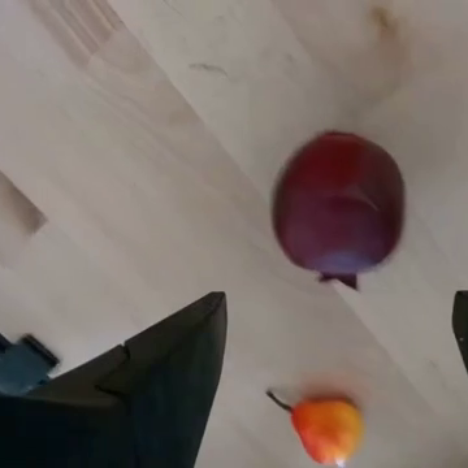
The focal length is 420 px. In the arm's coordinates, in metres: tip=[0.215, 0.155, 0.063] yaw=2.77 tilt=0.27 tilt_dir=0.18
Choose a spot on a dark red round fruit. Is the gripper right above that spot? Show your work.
Dark red round fruit: pixel (338, 217)
Spot straight below the gripper: (352, 254)
Offset right in the image ≈ -0.005 m
Offset up in the image ≈ 0.012 m
Image right, in the arm's axes = (cos(yaw), sin(yaw)) = (cos(2.77), sin(2.77)) = (-0.932, 0.363)
Image up, in the arm's axes = (-sin(yaw), cos(yaw)) = (-0.363, -0.932)
Move = offset right · image right + offset up · image up = -0.005 · (-0.932, 0.363) + 0.012 · (-0.363, -0.932) = (0.000, -0.013) m
New position = tip + move = (0.215, 0.155) + (0.000, -0.013) = (0.215, 0.142) m
Length of the move = √(0.000² + (-0.013)²) = 0.013 m
Lined up (within 0.02 m)? 0.013 < 0.02, so yes
